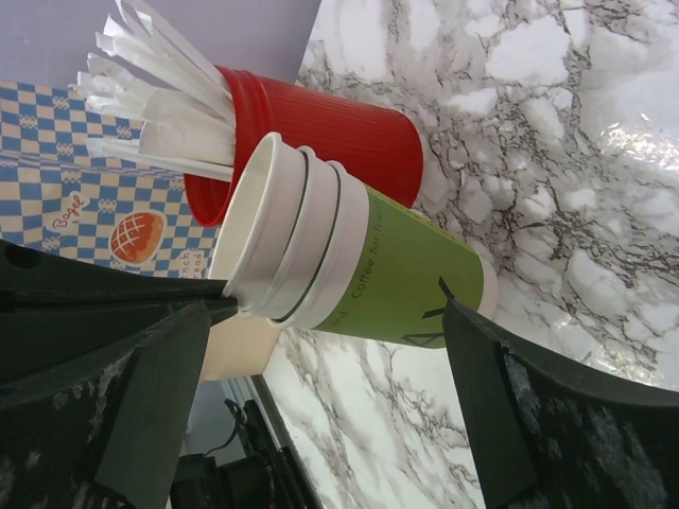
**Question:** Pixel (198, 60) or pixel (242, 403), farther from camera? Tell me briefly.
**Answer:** That would be pixel (242, 403).

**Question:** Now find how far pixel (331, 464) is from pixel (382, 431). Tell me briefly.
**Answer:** 10.0 cm

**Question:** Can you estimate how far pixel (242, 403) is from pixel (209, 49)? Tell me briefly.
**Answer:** 46.7 cm

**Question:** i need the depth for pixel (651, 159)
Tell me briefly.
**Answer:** Pixel (651, 159) sits about 20.7 cm away.

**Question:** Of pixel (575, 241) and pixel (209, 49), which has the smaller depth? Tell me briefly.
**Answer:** Pixel (575, 241) is closer.

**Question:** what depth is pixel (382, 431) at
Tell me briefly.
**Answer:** The depth is 36.9 cm.

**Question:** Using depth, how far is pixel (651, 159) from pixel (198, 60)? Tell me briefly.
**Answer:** Straight line: 24.4 cm.

